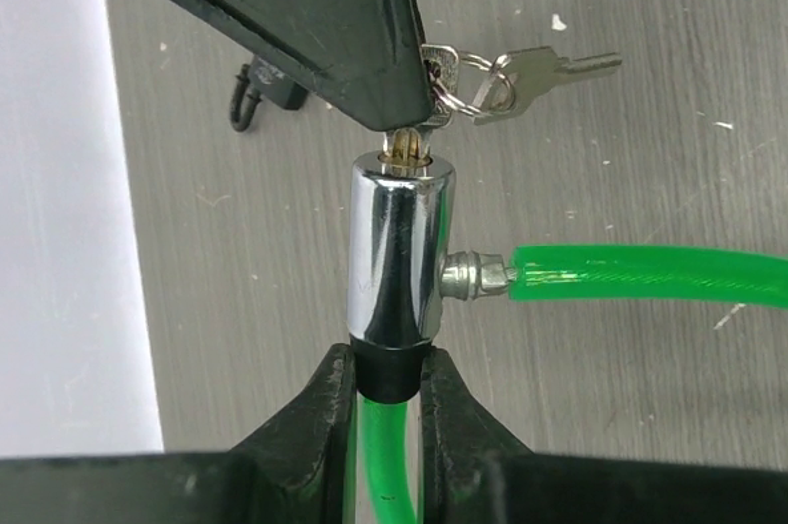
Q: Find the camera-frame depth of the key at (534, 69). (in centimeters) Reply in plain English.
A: The camera is separated from the key at (534, 69) by 11.7 cm.
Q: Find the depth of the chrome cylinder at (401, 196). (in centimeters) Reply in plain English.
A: The camera is separated from the chrome cylinder at (401, 196) by 11.4 cm.
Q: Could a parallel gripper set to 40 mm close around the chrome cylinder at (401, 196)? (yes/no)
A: yes
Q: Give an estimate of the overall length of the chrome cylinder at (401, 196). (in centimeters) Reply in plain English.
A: Measured along its longest side, the chrome cylinder at (401, 196) is about 4.1 cm.
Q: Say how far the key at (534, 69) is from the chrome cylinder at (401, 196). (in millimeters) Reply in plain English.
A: The key at (534, 69) and the chrome cylinder at (401, 196) sit about 38 mm from each other.
